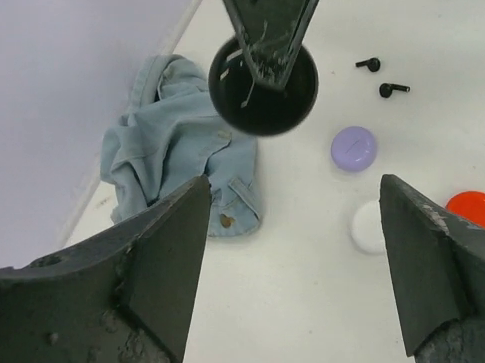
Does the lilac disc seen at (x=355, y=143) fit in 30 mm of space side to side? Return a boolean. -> False
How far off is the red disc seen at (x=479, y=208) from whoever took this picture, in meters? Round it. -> 0.32 m
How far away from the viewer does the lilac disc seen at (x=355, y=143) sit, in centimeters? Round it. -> 40 cm
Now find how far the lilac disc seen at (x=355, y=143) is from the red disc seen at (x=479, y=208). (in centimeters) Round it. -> 13 cm
